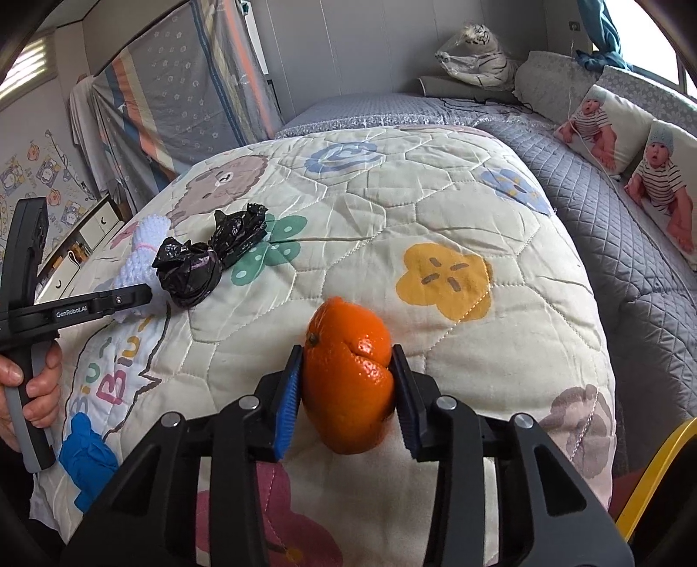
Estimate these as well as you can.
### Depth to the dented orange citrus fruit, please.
9.1 cm

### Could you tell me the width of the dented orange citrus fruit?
3.5 cm

